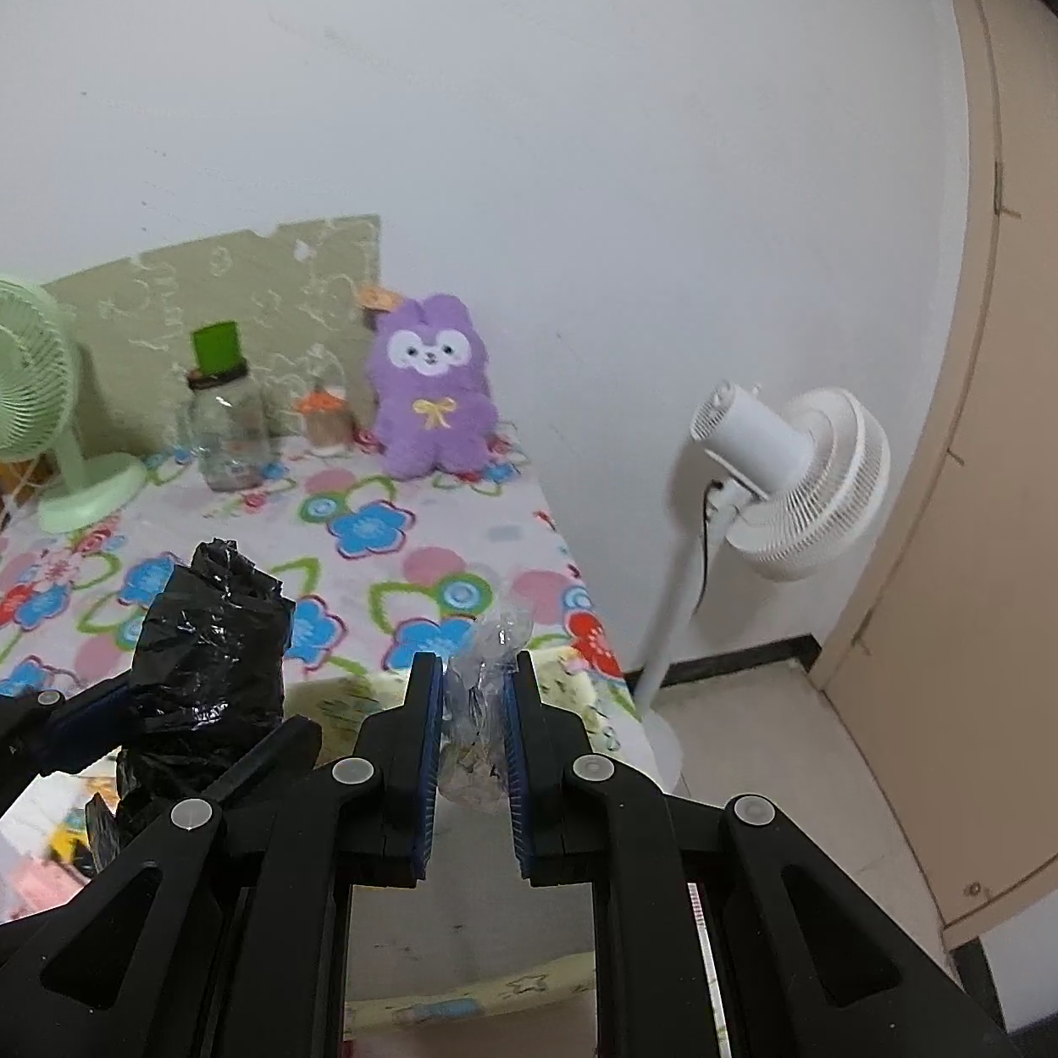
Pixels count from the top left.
Question: Moving the purple plush bunny horizontally to reach the white pedestal fan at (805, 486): right or left?
Answer: right

Question: Find the white pedestal fan in the image. Is the yellow bow to the right or left of it?
Answer: left

Question: Can you tell me if the purple plush bunny is too wide for a gripper that opens to 30 cm? Write 1 for yes and 0 for no.
Answer: 0

